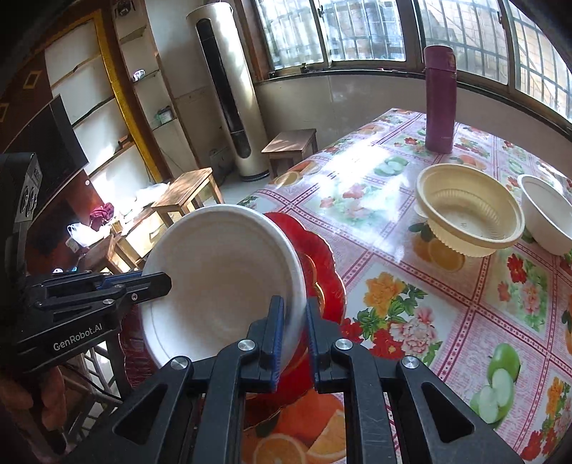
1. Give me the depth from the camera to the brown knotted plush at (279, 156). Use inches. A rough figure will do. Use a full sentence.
I'd need a view that shows the brown knotted plush, and this one doesn't.
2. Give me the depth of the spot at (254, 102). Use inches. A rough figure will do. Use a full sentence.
Looking through the camera, the spot at (254, 102) is about 60 inches away.
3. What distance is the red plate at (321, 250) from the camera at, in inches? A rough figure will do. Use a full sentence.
Along the camera's viewing axis, the red plate at (321, 250) is 7 inches out.
